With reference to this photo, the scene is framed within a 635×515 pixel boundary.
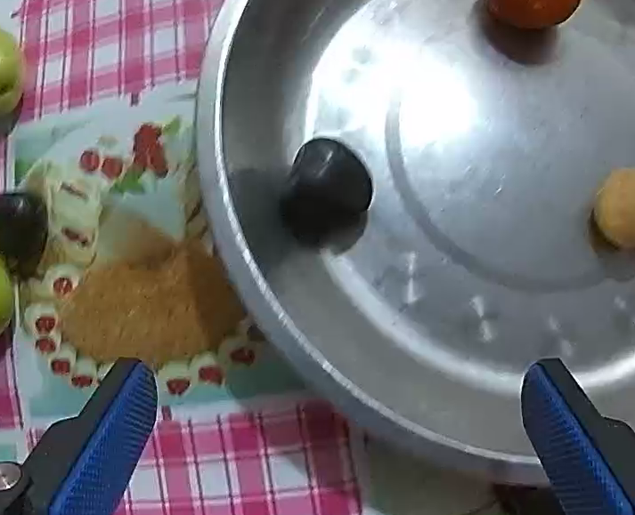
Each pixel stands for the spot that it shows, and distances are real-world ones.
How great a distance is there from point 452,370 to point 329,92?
0.11m

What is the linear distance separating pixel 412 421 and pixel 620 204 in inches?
3.91

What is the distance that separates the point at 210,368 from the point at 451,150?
11.5cm

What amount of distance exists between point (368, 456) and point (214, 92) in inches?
5.06

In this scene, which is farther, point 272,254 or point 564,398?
point 272,254

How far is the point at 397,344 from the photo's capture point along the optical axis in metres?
0.18

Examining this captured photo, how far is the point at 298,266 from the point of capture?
17.3 cm

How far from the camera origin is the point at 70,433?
0.284 feet

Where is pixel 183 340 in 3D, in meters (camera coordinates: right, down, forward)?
(-0.047, 0.029, 0.187)

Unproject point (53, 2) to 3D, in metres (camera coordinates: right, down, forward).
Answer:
(-0.125, -0.118, 0.215)

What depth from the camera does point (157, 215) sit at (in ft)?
0.64

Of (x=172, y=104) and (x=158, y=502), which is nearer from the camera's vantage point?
(x=158, y=502)

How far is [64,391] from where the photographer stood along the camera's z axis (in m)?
0.19

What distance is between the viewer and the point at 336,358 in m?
0.15

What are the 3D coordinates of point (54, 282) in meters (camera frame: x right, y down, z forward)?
(-0.101, 0.011, 0.194)

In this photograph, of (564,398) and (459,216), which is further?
(459,216)

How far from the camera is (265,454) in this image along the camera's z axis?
177 mm

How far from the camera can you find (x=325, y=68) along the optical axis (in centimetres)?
19.7

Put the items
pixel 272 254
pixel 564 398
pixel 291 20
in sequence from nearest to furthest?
pixel 564 398
pixel 272 254
pixel 291 20

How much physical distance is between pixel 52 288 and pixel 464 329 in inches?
6.00

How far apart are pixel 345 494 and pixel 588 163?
0.486 feet

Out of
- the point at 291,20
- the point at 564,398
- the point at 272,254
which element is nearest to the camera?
the point at 564,398

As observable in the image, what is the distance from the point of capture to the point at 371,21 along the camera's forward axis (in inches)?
7.90
